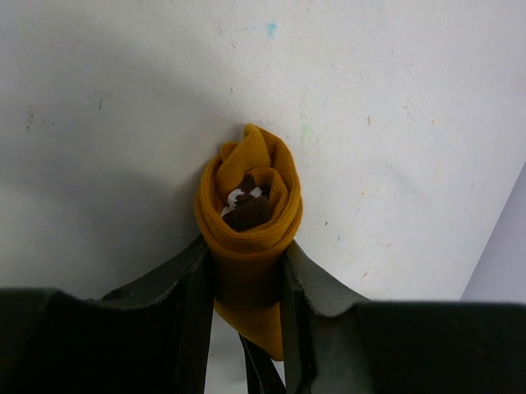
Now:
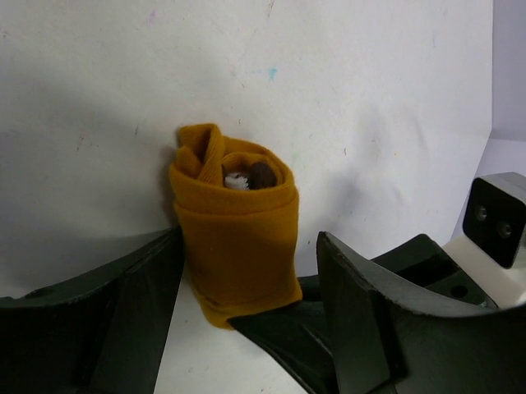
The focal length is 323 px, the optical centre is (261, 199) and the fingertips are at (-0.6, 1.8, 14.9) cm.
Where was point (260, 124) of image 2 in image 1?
[258, 91]
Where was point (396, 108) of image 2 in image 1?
[435, 67]
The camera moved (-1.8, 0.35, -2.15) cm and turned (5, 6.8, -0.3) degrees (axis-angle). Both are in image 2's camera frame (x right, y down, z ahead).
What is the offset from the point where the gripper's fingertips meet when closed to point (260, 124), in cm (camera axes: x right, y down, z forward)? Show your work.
Same point in image 1: (258, 91)
Lens distortion: small
Without the rotation = (258, 91) rotated by (-5, -6.8, 0.3) degrees = (220, 121)
Parallax in x = 220 − 260 = -40 px
Pixels from centre = 220 − 261 = -41 px
Depth = (focal length × move right − pixels from centre × move ahead) / parallax = (323 × (-1.8) − (-41) × (-2.15)) / (-40) = (-581.4 − 88.15) / (-40) = -669.55 / (-40) = 16.7 cm
Right of the camera = (x − centre x) × depth / focal length = (260 − 261) × 16.7 / 323 = -0.1 cm
Down from the camera = (y − centre y) × depth / focal length = (124 − 199) × 16.7 / 323 = -3.9 cm
From the fingertips = (right, down, depth) − fingertips = (-0.1, -3.9, 16.7) − (-0.6, 1.8, 14.9) = (0.5, -5.7, 1.8) cm
Is that point where the fingertips would close? no
